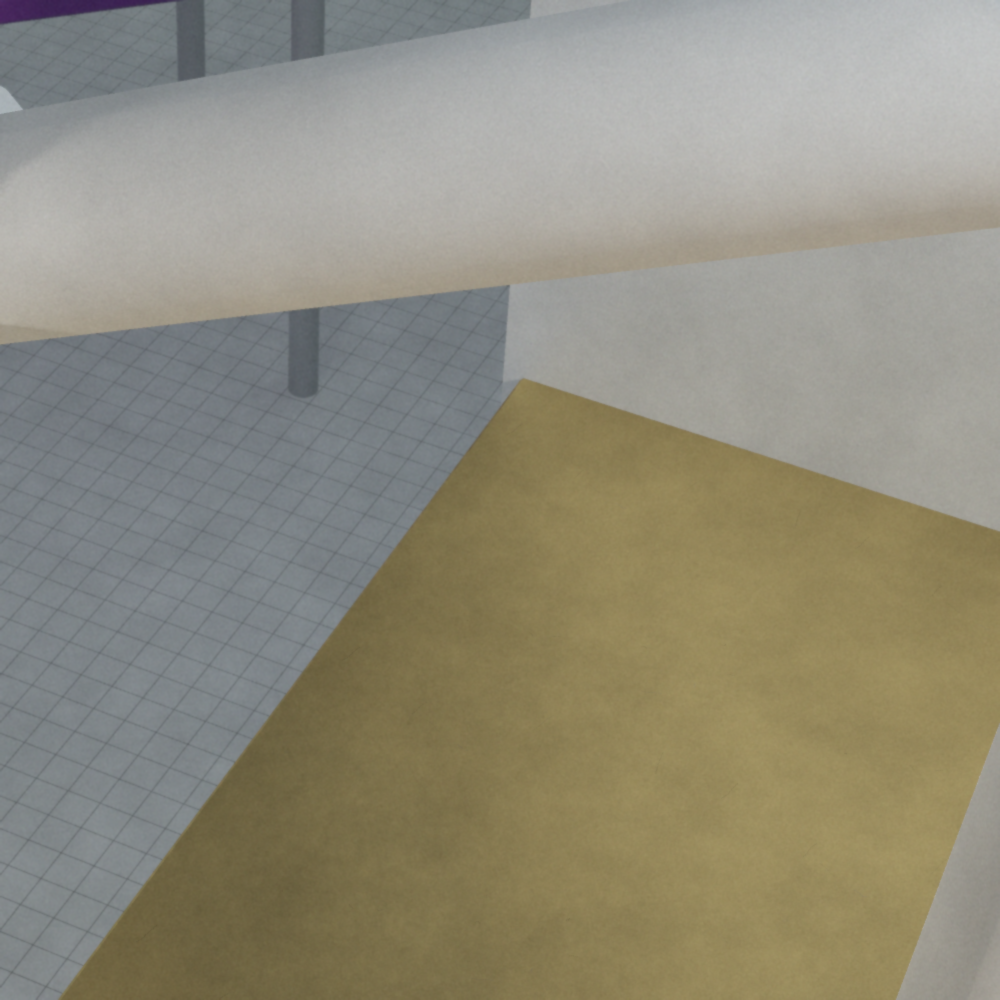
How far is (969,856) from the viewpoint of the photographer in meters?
0.68

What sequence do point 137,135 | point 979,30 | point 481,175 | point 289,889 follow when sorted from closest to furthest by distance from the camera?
1. point 979,30
2. point 481,175
3. point 137,135
4. point 289,889

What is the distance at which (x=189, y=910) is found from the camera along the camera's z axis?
3.715ft

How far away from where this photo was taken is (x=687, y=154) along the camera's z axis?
1.907 feet

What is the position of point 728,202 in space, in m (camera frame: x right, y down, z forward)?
(0.050, -0.066, 0.584)

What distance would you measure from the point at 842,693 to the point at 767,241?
27.10 inches

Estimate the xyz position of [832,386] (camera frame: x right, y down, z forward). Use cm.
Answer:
(16.9, -5.8, 134.5)

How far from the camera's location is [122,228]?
0.67 m

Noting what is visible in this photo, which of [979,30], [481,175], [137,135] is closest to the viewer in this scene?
[979,30]

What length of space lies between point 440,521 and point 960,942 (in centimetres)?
66.9

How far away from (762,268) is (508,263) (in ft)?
2.33

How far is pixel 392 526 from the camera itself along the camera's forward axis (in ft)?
7.55

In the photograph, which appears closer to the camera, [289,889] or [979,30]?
[979,30]

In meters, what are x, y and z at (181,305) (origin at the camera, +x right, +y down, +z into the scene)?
(-0.082, -0.050, 0.679)

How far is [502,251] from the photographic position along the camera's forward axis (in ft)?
2.04

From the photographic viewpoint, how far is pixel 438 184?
0.62 metres

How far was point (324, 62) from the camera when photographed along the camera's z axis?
2.134 ft

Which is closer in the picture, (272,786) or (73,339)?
(272,786)

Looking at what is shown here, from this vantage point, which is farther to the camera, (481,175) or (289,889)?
(289,889)

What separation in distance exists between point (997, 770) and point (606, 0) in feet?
2.23

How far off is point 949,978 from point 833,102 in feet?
0.85

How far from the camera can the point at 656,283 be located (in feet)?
4.44
